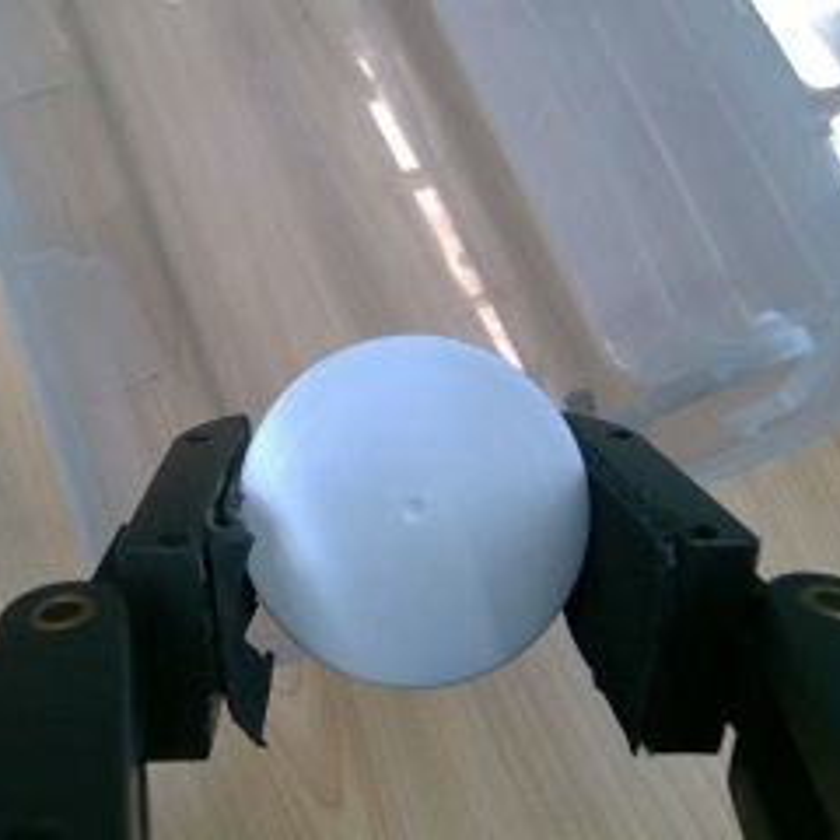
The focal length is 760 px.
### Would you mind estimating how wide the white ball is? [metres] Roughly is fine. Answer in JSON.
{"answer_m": 0.04}

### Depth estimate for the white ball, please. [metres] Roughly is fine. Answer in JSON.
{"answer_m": 0.09}

